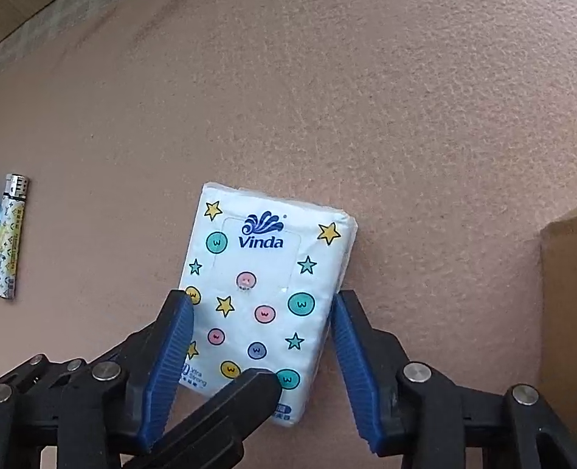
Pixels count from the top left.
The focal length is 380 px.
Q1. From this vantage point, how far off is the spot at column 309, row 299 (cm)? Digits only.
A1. 11.1

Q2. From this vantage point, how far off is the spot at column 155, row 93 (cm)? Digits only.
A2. 16.9

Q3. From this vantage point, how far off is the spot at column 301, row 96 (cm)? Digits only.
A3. 14.4

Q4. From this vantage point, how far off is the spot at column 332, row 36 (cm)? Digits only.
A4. 14.2

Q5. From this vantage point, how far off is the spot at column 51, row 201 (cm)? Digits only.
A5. 18.7

